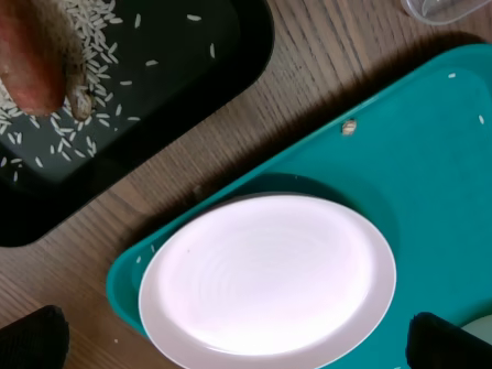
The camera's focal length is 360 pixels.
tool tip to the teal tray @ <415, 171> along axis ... 0.154m
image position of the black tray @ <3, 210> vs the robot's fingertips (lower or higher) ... higher
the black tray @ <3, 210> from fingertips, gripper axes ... left: 0.136m, down: 0.024m and forward: 0.111m
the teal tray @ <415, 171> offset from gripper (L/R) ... right: 0.120m
